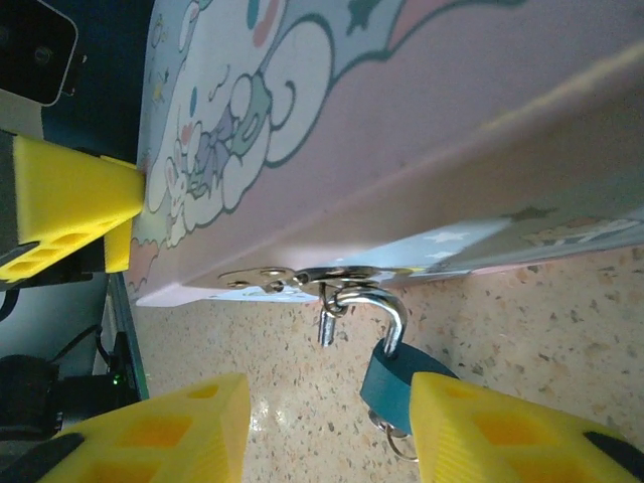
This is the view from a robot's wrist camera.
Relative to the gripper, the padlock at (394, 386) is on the right.
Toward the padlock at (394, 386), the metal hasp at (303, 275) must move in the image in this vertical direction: down.
